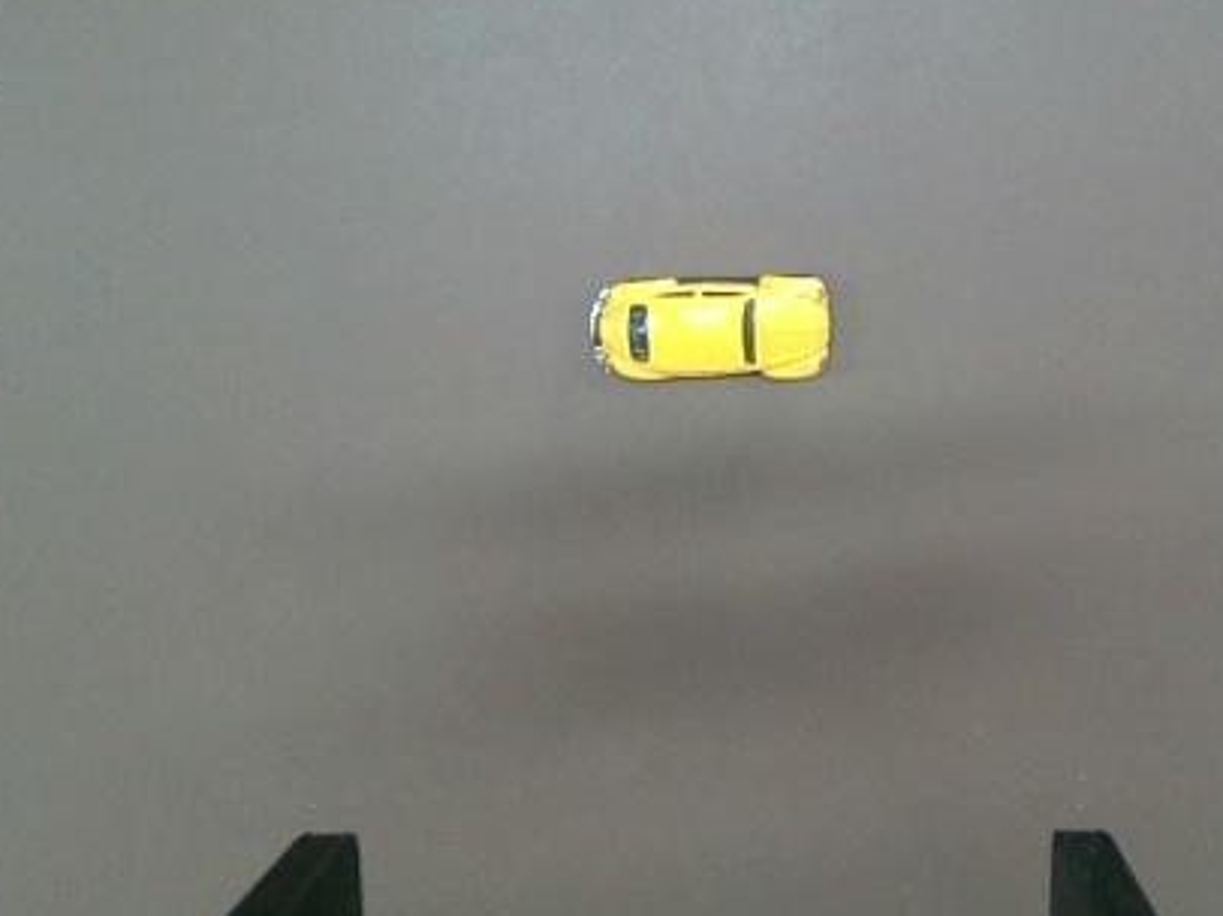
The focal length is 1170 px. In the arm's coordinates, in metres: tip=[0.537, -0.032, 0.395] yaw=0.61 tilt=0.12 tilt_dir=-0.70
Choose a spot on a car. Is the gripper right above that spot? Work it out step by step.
Car: pixel (709, 329)
Spot straight below the gripper: (734, 376)
Error right in the picture ≈ -0.011 m
Error up in the picture ≈ 0.022 m
Picture right, in the arm's axes = (cos(yaw), sin(yaw)) = (cos(0.61), sin(0.61)) = (0.820, 0.573)
Picture up, in the arm's axes = (-sin(yaw), cos(yaw)) = (-0.573, 0.820)
Move = error right · picture right + error up · picture up = -0.011 · (0.820, 0.573) + 0.022 · (-0.573, 0.820) = (-0.022, 0.012) m
Target = tip + move = (0.537, -0.032) + (-0.022, 0.012) = (0.515, -0.020) m
Length of the move = √((-0.022)² + 0.012²) = 0.025 m
Lined up (within 0.02 m)? 0.025 ≥ 0.02, so no
